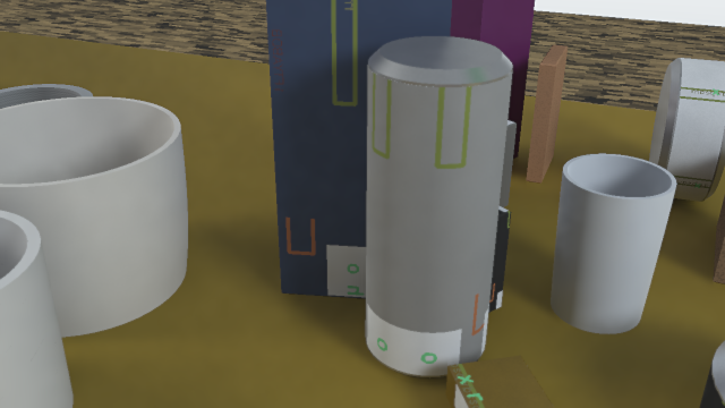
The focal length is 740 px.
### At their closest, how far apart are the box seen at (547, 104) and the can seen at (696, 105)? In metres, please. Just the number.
0.062

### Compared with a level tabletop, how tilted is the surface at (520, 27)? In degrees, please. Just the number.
90

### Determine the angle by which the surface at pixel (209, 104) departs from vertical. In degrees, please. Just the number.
90

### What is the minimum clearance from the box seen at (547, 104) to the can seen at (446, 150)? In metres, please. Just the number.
0.164

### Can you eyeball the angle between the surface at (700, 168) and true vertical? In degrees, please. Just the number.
10

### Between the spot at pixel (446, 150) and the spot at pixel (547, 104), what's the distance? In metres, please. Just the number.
0.221

